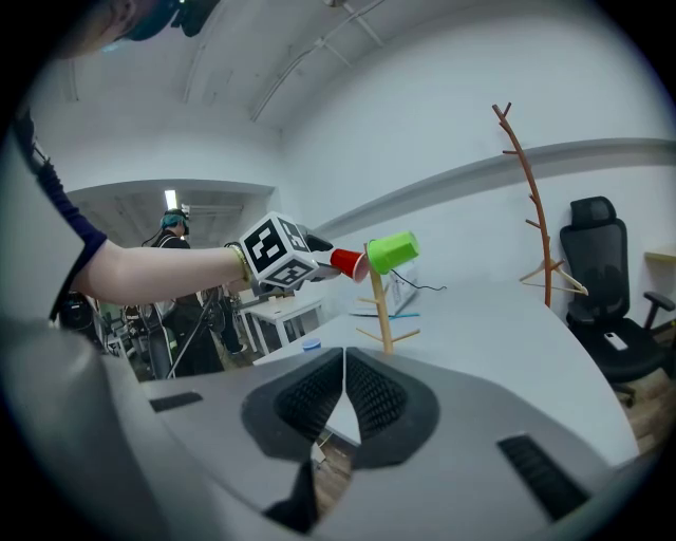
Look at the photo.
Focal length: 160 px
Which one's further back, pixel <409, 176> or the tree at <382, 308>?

pixel <409, 176>

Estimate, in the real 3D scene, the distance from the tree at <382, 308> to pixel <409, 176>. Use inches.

about 40.2 in

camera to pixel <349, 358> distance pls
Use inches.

about 3.8 in

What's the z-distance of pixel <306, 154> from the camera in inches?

about 61.5 in

